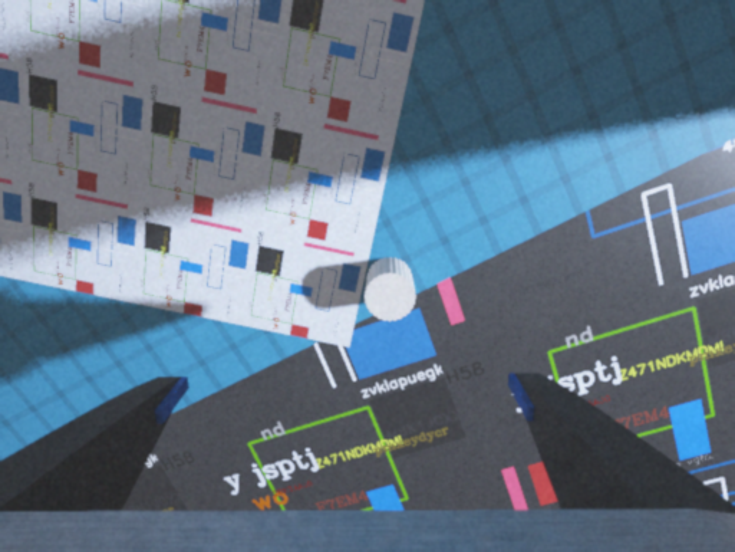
the cap at [389, 289] ↔ the surface at [645, 305] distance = 14.8 cm.
the surface at [289, 230] depth (from camera) = 24.9 cm.
nearest pick (the cap at [389, 289], the surface at [95, 347]) = The cap at [389, 289].
viewer distance to the surface at [504, 124] = 22.9 cm.
the surface at [645, 305] camera depth = 25.6 cm.
